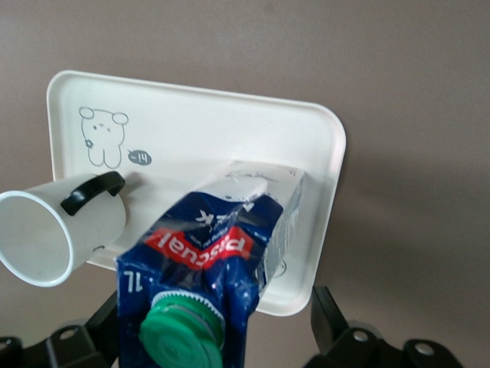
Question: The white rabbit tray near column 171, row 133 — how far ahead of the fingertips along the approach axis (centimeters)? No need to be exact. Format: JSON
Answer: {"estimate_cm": 15}

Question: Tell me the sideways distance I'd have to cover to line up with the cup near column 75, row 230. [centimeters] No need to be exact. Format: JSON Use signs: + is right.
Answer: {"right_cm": -14}

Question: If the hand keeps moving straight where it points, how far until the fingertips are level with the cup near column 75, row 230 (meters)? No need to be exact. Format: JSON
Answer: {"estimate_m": 0.10}

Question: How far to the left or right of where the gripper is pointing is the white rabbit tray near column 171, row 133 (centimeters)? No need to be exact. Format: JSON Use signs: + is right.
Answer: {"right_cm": -6}

